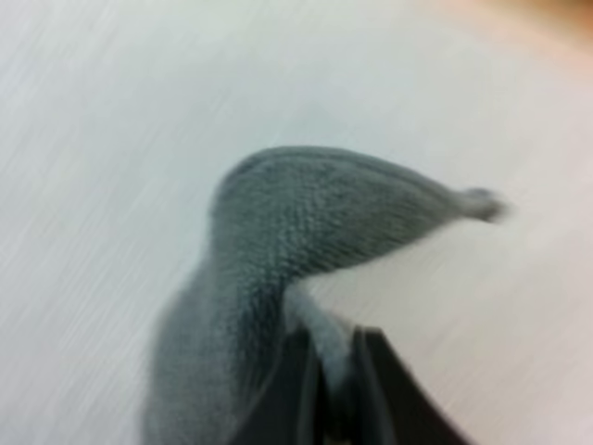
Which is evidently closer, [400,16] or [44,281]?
[44,281]

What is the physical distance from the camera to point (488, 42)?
0.441m

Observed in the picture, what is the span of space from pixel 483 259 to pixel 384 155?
0.101 m

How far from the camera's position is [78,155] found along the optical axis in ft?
1.311

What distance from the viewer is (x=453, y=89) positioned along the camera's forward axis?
1.406 ft

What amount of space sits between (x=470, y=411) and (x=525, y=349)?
56 millimetres

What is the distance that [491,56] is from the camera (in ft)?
1.436

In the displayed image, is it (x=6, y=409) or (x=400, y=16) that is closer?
(x=6, y=409)

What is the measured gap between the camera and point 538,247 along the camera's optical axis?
0.394m

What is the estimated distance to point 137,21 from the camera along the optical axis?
436mm

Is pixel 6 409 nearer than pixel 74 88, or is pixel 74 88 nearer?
pixel 6 409

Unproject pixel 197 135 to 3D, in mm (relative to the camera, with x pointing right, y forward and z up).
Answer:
(-76, 409, 69)

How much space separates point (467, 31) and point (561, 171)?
0.131 metres

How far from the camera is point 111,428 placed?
13.33 inches

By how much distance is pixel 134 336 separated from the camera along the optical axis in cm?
35.9

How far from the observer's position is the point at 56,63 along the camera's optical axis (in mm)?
422

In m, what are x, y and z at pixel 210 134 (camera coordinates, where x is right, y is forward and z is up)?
(-0.067, 0.409, 0.070)

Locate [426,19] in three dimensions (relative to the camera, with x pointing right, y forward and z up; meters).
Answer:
(0.097, 0.445, 0.166)

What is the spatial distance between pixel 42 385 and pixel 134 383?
0.055 m

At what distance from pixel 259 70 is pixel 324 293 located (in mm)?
177

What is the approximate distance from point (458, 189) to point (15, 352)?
0.311 metres
